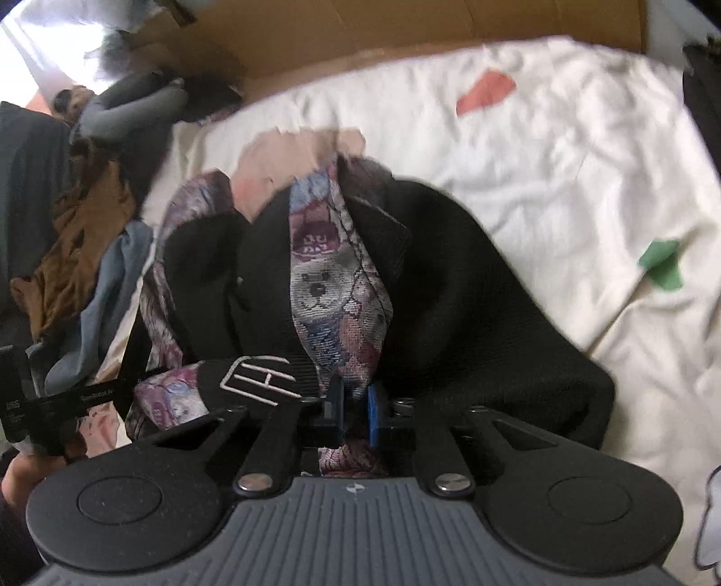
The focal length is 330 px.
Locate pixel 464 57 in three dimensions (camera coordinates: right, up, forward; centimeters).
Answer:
(12.5, 28.8, 29.7)

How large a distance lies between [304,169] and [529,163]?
221 mm

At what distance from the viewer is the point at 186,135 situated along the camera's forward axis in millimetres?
500

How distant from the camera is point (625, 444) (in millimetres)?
128

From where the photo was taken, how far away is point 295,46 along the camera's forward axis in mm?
473

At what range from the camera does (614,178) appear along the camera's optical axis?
0.176 meters

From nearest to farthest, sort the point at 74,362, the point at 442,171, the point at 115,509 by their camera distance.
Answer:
the point at 115,509, the point at 442,171, the point at 74,362

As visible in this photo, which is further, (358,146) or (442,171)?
(358,146)

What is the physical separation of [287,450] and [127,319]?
45.9 centimetres

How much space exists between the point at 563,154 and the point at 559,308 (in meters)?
0.128

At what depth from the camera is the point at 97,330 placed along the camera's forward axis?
0.386 metres

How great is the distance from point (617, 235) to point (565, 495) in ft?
0.638

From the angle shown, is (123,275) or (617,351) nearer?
(617,351)

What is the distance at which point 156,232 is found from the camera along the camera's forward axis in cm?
46.0

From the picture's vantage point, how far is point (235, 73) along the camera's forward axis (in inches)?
23.31

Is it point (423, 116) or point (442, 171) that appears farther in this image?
point (423, 116)

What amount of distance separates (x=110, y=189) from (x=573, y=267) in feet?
2.363

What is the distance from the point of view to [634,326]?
0.147 m

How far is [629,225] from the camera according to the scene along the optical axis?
0.533 ft

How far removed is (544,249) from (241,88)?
2.363 ft

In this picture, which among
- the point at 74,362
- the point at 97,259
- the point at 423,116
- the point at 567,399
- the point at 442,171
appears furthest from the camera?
the point at 97,259

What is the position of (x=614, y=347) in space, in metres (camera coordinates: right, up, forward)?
(0.150, -0.025, 0.151)

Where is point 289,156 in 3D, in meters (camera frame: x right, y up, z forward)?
(-0.077, 0.169, 0.352)
